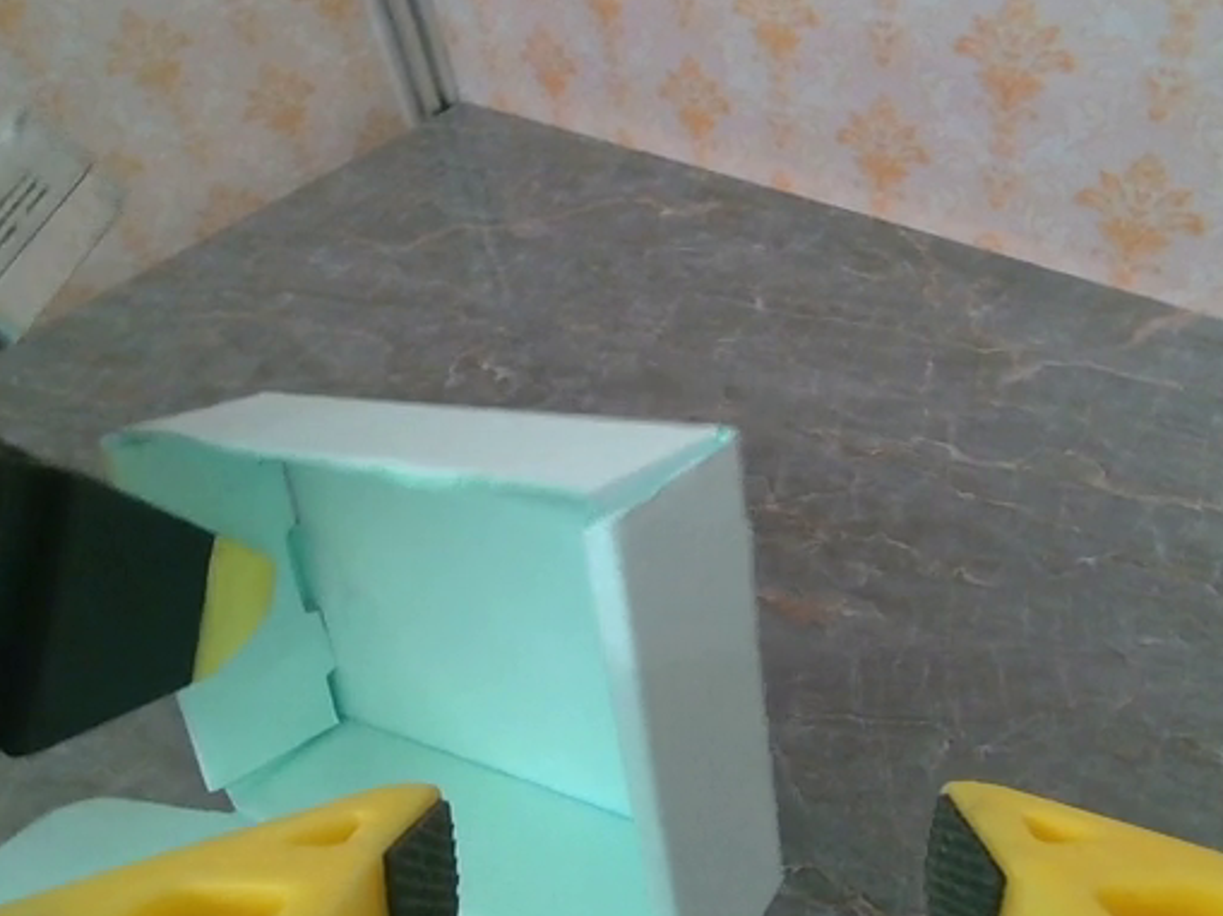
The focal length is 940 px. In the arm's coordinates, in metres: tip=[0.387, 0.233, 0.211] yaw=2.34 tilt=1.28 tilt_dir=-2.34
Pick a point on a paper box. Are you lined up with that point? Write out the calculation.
Paper box: pixel (512, 623)
Where the gripper would land if lowered straight down: below the picture
Gap right in the picture ≈ -0.051 m
Gap up in the picture ≈ 0.091 m
Picture right, in the arm's axes = (cos(yaw), sin(yaw)) = (cos(2.34), sin(2.34)) = (-0.696, 0.718)
Picture up, in the arm's axes = (-sin(yaw), cos(yaw)) = (-0.718, -0.696)
Move = gap right × picture right + gap up × picture up = -0.051 × (-0.696, 0.718) + 0.091 × (-0.718, -0.696) = (-0.030, -0.100) m
Goal = tip + move = (0.387, 0.233) + (-0.030, -0.100) = (0.357, 0.133) m
Distance to move = √((-0.030)² + (-0.100)²) = 0.104 m
Lined up (within 0.02 m)? 0.104 ≥ 0.02, so no
